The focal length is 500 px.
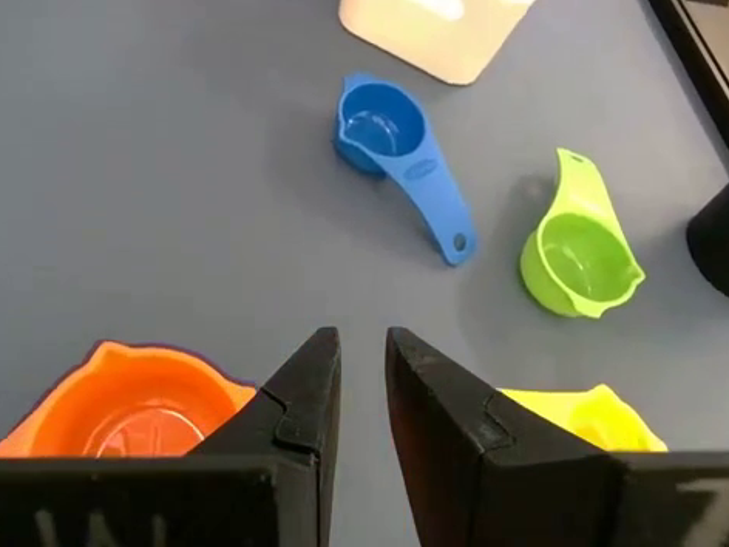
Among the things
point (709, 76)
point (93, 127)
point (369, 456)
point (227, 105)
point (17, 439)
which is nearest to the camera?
point (17, 439)

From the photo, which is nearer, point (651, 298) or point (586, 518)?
point (586, 518)

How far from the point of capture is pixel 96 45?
1.061 feet

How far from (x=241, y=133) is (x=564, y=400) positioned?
0.817 ft

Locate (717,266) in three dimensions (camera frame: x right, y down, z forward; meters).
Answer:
(0.244, -0.005, 0.368)

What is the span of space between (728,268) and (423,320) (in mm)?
225

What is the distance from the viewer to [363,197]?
32.8 cm

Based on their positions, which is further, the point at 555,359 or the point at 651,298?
the point at 651,298

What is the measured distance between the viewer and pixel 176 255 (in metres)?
0.274

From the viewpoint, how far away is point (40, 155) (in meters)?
0.277

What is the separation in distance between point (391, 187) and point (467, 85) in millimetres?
130

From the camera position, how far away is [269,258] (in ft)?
0.951

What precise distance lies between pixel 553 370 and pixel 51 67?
0.364 meters

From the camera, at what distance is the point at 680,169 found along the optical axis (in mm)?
430

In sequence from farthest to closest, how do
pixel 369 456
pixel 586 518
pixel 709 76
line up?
pixel 709 76 → pixel 369 456 → pixel 586 518

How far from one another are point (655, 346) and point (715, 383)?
4.4 centimetres

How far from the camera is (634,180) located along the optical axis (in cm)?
40.8

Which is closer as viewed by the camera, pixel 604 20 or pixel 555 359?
pixel 555 359

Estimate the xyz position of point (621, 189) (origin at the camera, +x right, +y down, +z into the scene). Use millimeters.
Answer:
(194, -64, 398)

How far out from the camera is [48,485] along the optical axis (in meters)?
0.033

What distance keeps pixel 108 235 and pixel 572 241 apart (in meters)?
0.283

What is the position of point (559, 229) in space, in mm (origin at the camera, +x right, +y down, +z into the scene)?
(123, -28, 330)

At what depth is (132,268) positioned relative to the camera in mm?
264
